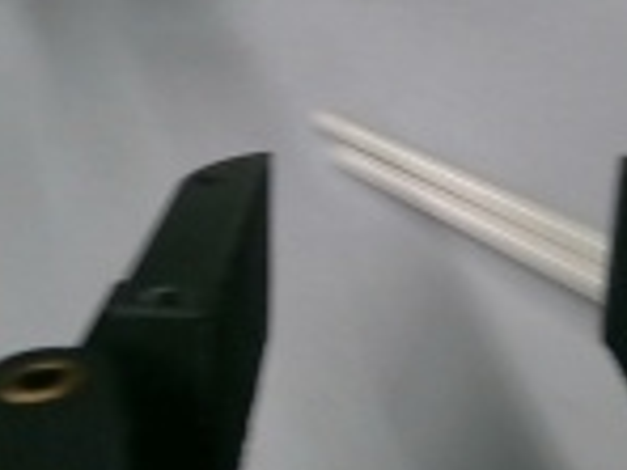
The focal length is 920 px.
What distance separates the point at x=603, y=27 from the point at x=527, y=2?
1: 1.2 inches 2: 0.6 inches
2

How far are the point at x=108, y=10 and the point at x=540, y=137 from each other?
1: 2.1 inches 2: 3.8 inches
2

Does the point at x=540, y=137 or the point at x=108, y=10 sit farther from the camera?
1: the point at x=540, y=137 2: the point at x=108, y=10
2

Which is at a greater distance from the camera, the point at x=603, y=27 or the point at x=518, y=400?
1: the point at x=603, y=27 2: the point at x=518, y=400
1

Are the camera and the point at x=383, y=450 separated by more than 7 inches?
1: No 2: Yes
1

Need depth of the point at x=235, y=137 from the camera.
1: 15.0 inches 2: 3.2 inches 3: 32.7 inches 4: 6.9 inches
4

I want to know how far the point at x=383, y=450 is from the point at x=235, y=137.
1: 2.6 inches 2: 7.5 inches 3: 1.5 inches 4: 4.4 inches
1

Is distance camera to the point at x=527, y=2 smaller than 20 inches?
1: Yes 2: No
1

